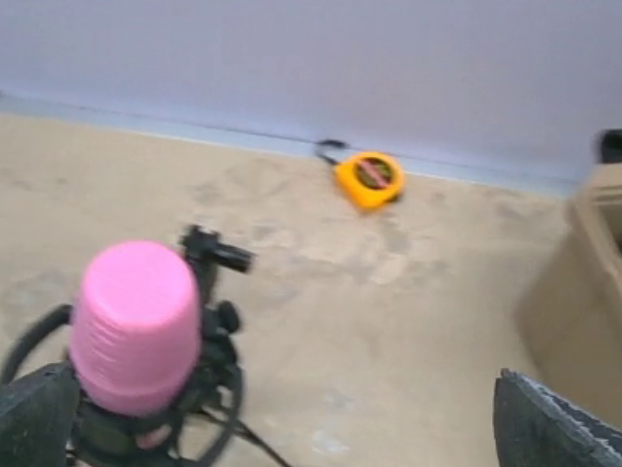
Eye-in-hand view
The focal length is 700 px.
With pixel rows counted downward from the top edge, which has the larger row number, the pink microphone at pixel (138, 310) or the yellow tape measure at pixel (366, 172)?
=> the pink microphone
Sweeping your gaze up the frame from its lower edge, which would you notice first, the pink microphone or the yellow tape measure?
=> the pink microphone
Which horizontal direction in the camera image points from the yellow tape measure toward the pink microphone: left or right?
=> left
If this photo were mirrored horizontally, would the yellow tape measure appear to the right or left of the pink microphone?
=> left
